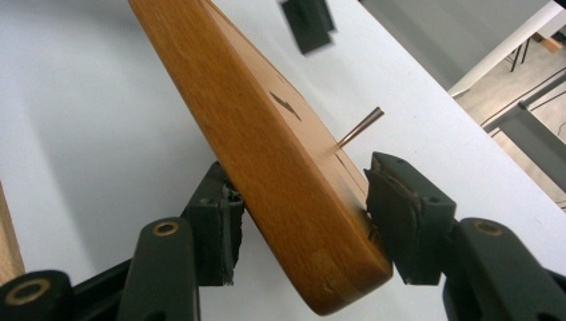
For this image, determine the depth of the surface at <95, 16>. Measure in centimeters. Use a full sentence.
The surface at <95, 16> lies at roughly 22.9 cm from the camera.
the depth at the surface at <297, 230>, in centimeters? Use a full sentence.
The distance between the lens and the surface at <297, 230> is 7.1 cm.
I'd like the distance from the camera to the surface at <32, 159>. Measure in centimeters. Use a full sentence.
Looking through the camera, the surface at <32, 159> is about 15.6 cm away.
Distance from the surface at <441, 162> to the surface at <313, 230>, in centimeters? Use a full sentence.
The surface at <441, 162> lies at a distance from the surface at <313, 230> of about 30.4 cm.
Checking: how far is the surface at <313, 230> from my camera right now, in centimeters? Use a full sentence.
The surface at <313, 230> has a depth from the camera of 7.0 cm.
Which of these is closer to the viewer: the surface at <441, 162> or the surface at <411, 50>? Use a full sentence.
Depth-wise, of the surface at <441, 162> and the surface at <411, 50>, the nearer is the surface at <441, 162>.
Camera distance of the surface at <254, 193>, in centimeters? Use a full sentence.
Looking through the camera, the surface at <254, 193> is about 7.5 cm away.
